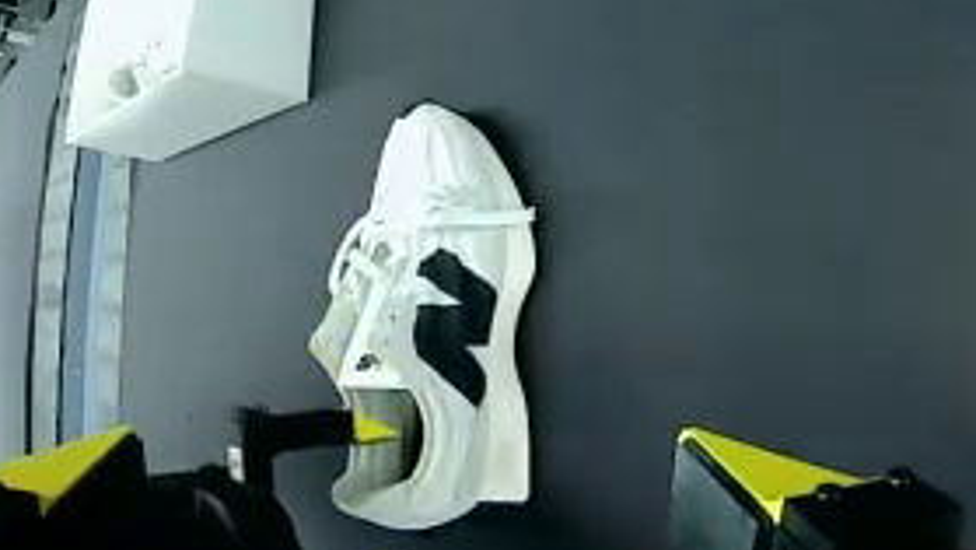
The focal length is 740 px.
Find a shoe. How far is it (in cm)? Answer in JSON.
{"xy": [435, 275], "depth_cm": 45.5}
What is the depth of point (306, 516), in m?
0.629
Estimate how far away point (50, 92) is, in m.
1.650
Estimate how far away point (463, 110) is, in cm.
55.8
